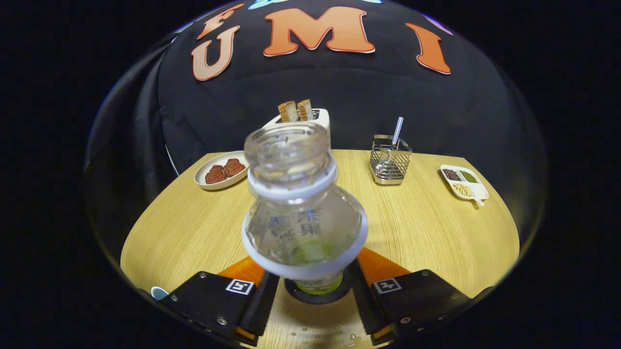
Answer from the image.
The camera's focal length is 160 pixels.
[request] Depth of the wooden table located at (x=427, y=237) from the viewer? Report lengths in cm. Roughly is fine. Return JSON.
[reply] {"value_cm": 20}
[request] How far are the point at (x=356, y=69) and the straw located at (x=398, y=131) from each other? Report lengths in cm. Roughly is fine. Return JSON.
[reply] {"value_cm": 24}
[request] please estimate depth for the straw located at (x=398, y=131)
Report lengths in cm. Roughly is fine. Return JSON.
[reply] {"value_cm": 33}
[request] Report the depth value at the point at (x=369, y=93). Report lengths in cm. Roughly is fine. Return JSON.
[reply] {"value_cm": 38}
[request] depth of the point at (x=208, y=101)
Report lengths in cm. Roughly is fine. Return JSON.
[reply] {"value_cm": 46}
